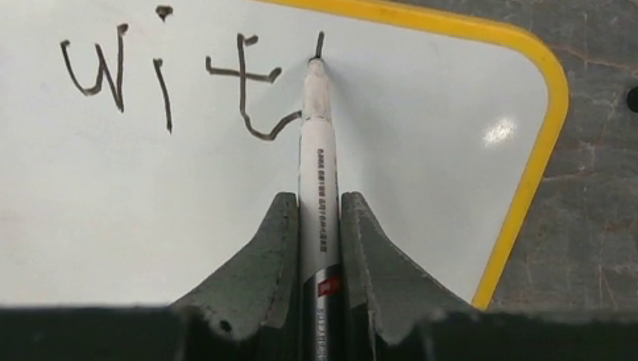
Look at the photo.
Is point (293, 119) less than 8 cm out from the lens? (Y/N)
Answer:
N
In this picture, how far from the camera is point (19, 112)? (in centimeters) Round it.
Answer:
21 cm
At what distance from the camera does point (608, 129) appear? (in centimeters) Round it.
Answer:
38 cm
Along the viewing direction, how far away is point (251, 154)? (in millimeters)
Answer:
206 mm
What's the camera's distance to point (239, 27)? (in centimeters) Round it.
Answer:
18 cm
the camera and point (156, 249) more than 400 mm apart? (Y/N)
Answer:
N
